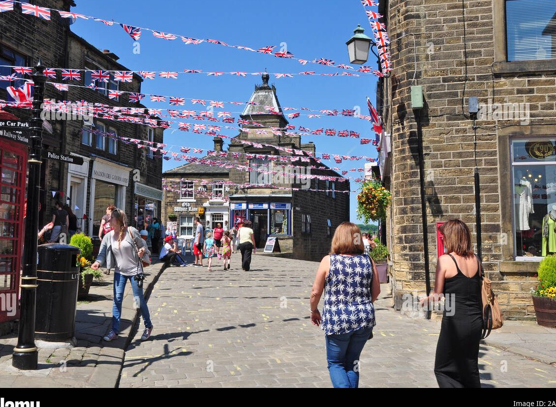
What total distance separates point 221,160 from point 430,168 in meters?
31.1

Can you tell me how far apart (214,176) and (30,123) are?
3688 cm

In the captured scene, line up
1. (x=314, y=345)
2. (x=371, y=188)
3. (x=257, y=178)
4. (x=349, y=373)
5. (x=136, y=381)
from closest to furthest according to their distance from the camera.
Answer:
(x=349, y=373), (x=136, y=381), (x=314, y=345), (x=371, y=188), (x=257, y=178)

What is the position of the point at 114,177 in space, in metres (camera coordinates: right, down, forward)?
(-8.49, -1.37, 26.84)

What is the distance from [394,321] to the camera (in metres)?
9.62

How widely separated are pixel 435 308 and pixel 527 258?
213 centimetres

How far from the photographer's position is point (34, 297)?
5.58 m

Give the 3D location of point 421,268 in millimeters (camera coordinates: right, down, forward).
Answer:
(2795, 1267, 10010)

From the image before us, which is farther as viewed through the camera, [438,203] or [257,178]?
[257,178]

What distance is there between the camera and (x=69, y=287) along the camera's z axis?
6586mm

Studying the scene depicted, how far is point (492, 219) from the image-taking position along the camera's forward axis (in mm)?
9689

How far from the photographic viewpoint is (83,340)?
22.9 feet

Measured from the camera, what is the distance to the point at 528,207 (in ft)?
32.3

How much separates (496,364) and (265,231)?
1246 inches

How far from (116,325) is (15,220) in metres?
2.00

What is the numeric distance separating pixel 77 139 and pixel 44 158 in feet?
58.6

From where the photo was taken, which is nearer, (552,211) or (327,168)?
(552,211)

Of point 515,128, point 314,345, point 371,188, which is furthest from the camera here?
point 371,188

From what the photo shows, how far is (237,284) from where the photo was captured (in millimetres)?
14434

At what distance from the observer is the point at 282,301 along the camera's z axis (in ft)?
38.2

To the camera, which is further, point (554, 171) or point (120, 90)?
point (120, 90)

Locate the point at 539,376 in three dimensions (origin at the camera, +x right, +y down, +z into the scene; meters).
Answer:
(2.98, 1.98, 5.83)

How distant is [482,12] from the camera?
9966mm
